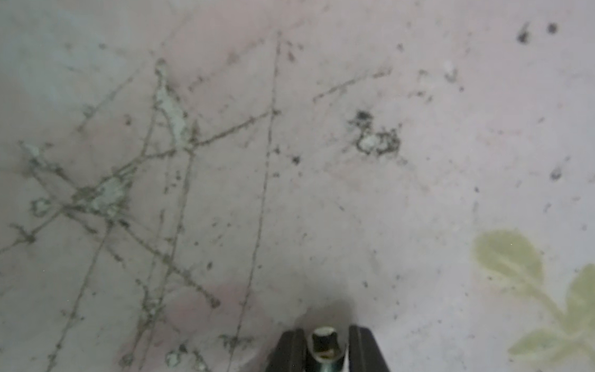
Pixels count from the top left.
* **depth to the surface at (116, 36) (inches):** 2.9
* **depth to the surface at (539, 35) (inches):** 2.8
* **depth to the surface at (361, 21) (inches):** 2.8
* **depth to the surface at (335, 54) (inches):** 2.9
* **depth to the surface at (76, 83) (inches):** 3.0
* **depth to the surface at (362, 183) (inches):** 3.4
